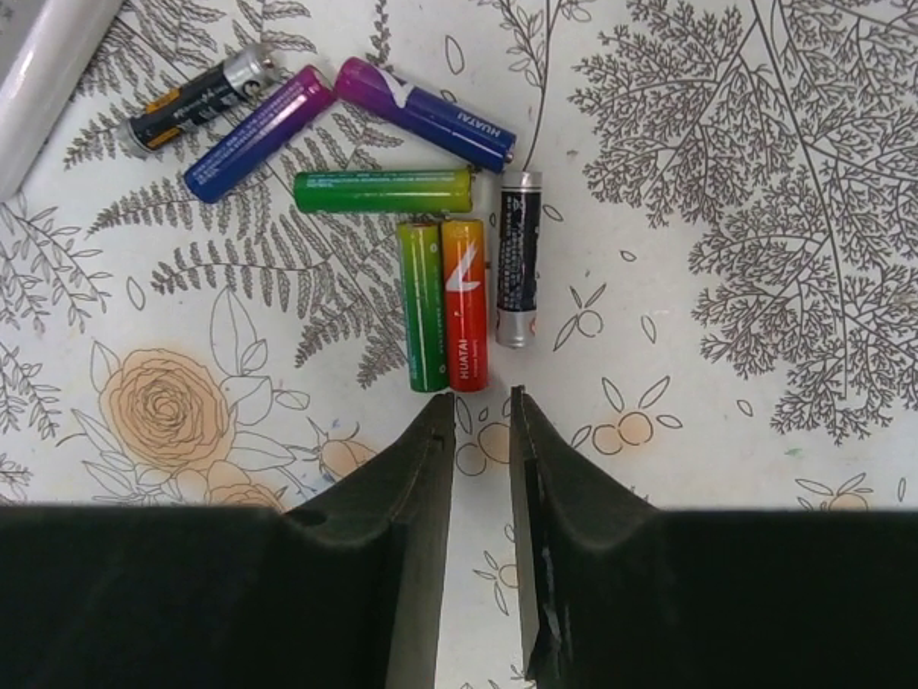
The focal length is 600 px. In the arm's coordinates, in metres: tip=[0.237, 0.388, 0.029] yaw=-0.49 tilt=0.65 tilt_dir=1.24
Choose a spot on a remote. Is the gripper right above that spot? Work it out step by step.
Remote: pixel (58, 3)
Where the gripper would land: (487, 391)
Gap right in the image ≈ -0.094 m
Gap up in the image ≈ 0.093 m
Image right, in the arm's axes = (cos(yaw), sin(yaw)) = (cos(-0.49), sin(-0.49)) = (0.882, -0.471)
Image up, in the arm's axes = (-sin(yaw), cos(yaw)) = (0.471, 0.882)
Move = gap right × image right + gap up × image up = -0.094 × (0.882, -0.471) + 0.093 × (0.471, 0.882) = (-0.039, 0.126) m
New position = tip + move = (0.237, 0.388) + (-0.039, 0.126) = (0.198, 0.514) m
Distance to move = √((-0.039)² + 0.126²) = 0.132 m
Lined up (within 0.02 m)? 0.132 ≥ 0.02, so no
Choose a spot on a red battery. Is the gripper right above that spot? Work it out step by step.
Red battery: pixel (464, 266)
Where the gripper would land: (487, 391)
Gap right in the image ≈ -0.004 m
Gap up in the image ≈ 0.034 m
Image right, in the arm's axes = (cos(yaw), sin(yaw)) = (cos(-0.49), sin(-0.49)) = (0.882, -0.471)
Image up, in the arm's axes = (-sin(yaw), cos(yaw)) = (0.471, 0.882)
Move = gap right × image right + gap up × image up = -0.004 × (0.882, -0.471) + 0.034 × (0.471, 0.882) = (0.012, 0.032) m
New position = tip + move = (0.237, 0.388) + (0.012, 0.032) = (0.249, 0.420) m
Distance to move = √(0.012² + 0.032²) = 0.034 m
Lined up (within 0.02 m)? 0.034 ≥ 0.02, so no
